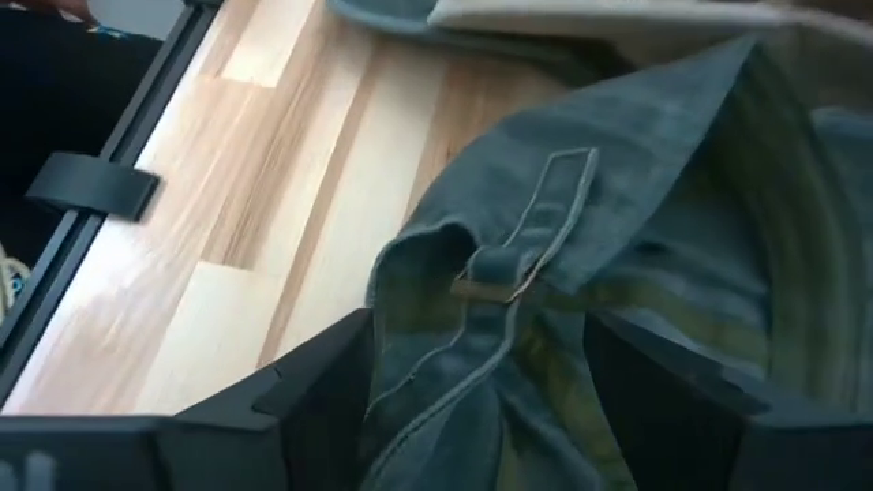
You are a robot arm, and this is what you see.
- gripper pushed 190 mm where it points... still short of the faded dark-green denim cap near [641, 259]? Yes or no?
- no
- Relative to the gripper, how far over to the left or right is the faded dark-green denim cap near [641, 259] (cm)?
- right: 7.9 cm
